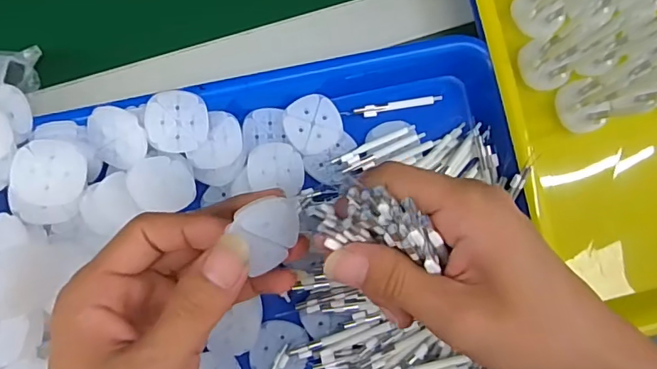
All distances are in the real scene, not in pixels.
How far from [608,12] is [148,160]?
0.318m

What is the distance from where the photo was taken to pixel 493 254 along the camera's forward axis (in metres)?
0.188

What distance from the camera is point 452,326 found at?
19.3 cm

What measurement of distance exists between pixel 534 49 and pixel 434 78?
71mm

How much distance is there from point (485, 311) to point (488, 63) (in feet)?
0.604

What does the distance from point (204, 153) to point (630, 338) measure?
0.241 meters

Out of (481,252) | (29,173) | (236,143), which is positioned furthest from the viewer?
(236,143)

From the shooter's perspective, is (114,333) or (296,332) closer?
(114,333)

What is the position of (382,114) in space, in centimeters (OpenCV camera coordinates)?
(3.7, -4.7, 33.1)

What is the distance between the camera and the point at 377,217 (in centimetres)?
20.0

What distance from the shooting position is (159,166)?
0.288m

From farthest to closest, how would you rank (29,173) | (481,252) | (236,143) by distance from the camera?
1. (236,143)
2. (29,173)
3. (481,252)

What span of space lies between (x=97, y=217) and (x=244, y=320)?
10.4 cm

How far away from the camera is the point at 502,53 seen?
0.314 m

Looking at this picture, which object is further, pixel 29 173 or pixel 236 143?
pixel 236 143

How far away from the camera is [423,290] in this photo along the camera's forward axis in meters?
0.198

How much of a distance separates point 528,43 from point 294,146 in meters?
0.179

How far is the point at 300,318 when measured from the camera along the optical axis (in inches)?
12.31

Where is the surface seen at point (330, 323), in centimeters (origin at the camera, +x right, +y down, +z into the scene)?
(0.2, 8.8, 31.2)

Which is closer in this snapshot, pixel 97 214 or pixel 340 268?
pixel 340 268

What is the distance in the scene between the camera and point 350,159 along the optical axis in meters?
0.315

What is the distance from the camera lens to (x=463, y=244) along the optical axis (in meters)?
0.194

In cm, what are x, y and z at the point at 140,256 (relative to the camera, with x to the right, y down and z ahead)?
(-8.1, 3.1, 21.4)
